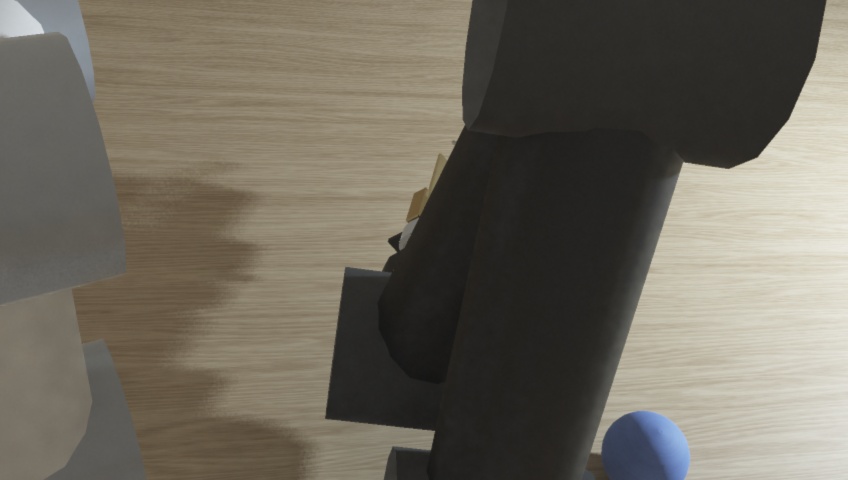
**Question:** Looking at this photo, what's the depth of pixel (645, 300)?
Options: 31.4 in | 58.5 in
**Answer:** 31.4 in

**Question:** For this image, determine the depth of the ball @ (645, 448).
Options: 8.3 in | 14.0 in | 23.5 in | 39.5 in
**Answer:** 23.5 in

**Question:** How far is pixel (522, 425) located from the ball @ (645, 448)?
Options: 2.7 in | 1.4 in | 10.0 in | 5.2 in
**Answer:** 10.0 in

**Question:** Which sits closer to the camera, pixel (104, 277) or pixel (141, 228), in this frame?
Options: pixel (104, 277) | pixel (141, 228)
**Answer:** pixel (104, 277)

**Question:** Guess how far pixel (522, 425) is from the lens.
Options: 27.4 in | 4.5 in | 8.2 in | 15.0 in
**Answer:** 15.0 in

